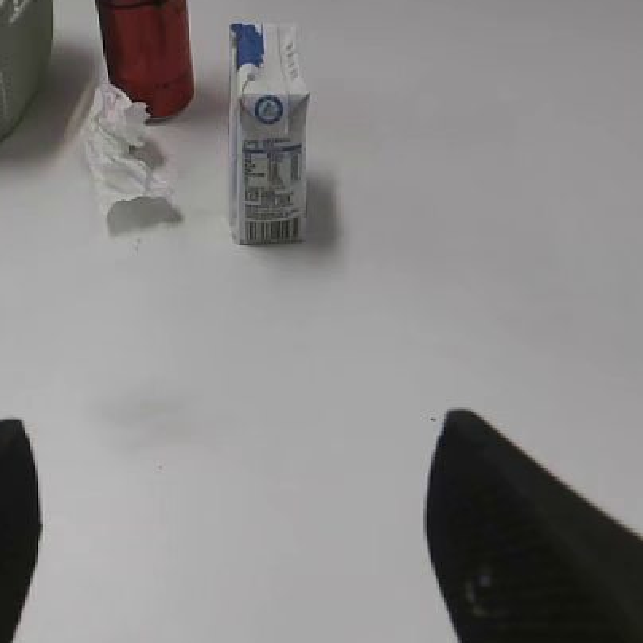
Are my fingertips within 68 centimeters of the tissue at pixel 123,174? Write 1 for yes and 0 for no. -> 1
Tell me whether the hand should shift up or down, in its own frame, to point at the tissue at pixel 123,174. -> down
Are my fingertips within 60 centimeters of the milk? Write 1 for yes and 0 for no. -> 1
